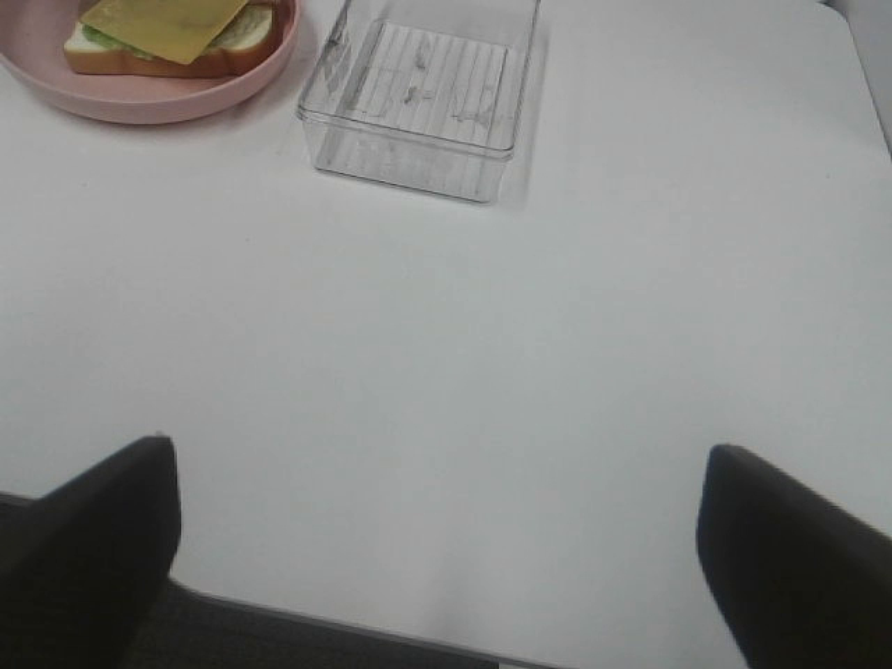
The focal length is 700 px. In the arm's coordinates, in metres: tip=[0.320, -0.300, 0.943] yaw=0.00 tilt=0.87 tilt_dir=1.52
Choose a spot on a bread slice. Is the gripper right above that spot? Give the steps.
Bread slice: pixel (245, 42)
Where the gripper would land: (406, 614)
Error right in the picture ≈ -0.116 m
Error up in the picture ≈ 0.357 m
Picture right, in the arm's axes = (cos(yaw), sin(yaw)) = (cos(0.00), sin(0.00)) = (1.000, 0.000)
Picture up, in the arm's axes = (-sin(yaw), cos(yaw)) = (0.000, 1.000)
Move = error right × picture right + error up × picture up = -0.116 × (1.000, 0.000) + 0.357 × (0.000, 1.000) = (-0.116, 0.357) m
New position = tip + move = (0.320, -0.300) + (-0.116, 0.357) = (0.204, 0.057) m
Distance to move = √((-0.116)² + 0.357²) = 0.375 m
Lined up (within 0.02 m)? 0.375 ≥ 0.02, so no
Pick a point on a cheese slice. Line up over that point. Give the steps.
Cheese slice: pixel (172, 28)
Where the gripper would land: (406, 614)
Error right in the picture ≈ -0.164 m
Error up in the picture ≈ 0.358 m
Picture right, in the arm's axes = (cos(yaw), sin(yaw)) = (cos(0.00), sin(0.00)) = (1.000, 0.000)
Picture up, in the arm's axes = (-sin(yaw), cos(yaw)) = (0.000, 1.000)
Move = error right × picture right + error up × picture up = -0.164 × (1.000, 0.000) + 0.358 × (0.000, 1.000) = (-0.164, 0.358) m
New position = tip + move = (0.320, -0.300) + (-0.164, 0.358) = (0.156, 0.058) m
Distance to move = √((-0.164)² + 0.358²) = 0.394 m
Lined up to begin with (within 0.02 m)? 0.394 ≥ 0.02, so no
